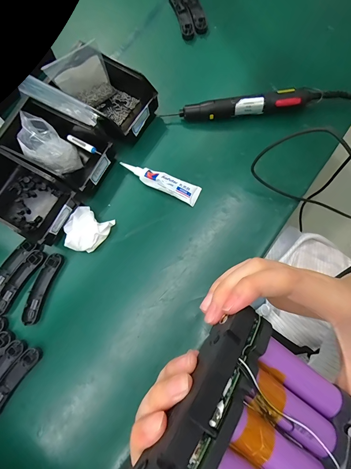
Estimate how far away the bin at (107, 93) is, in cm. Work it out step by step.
Edge pixels: (49, 62), (136, 140)
Real size across the line of sight ≈ 21.2 cm
Size in pixels = √((136 − 49)² + (140 − 62)²) = 117 px
Focal length ≈ 260 px
Depth = focal length × real size ÷ size in pixels = 260 × 21.2 ÷ 117 = 47.1 cm
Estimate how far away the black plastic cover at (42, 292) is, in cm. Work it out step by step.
Edge pixels: (57, 253), (25, 326)
Real size across the line of sight ≈ 13.3 cm
Size in pixels = √((57 − 25)² + (326 − 253)²) = 80 px
Depth = focal length × real size ÷ size in pixels = 260 × 13.3 ÷ 80 = 43.2 cm
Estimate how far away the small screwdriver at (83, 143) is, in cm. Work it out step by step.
Edge pixels: (66, 136), (100, 154)
Real size across the line of sight ≈ 6.9 cm
Size in pixels = √((100 − 66)² + (154 − 136)²) = 38 px
Depth = focal length × real size ÷ size in pixels = 260 × 6.9 ÷ 38 = 47.2 cm
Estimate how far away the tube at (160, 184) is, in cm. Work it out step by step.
Edge pixels: (119, 162), (197, 199)
Real size across the line of sight ≈ 15.6 cm
Size in pixels = √((197 − 119)² + (199 − 162)²) = 86 px
Depth = focal length × real size ÷ size in pixels = 260 × 15.6 ÷ 86 = 47.2 cm
